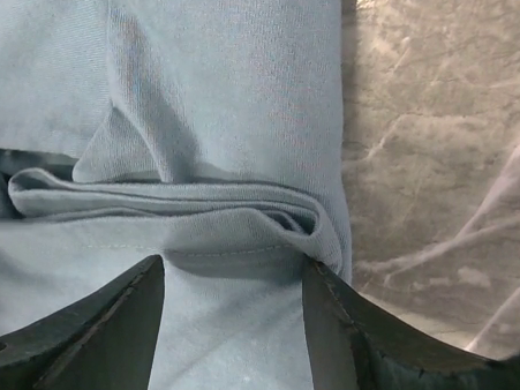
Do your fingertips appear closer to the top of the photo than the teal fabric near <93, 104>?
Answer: no
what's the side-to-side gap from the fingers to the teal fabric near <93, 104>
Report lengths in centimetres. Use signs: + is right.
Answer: -4.8
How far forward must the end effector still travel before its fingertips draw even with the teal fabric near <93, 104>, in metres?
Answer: 0.046
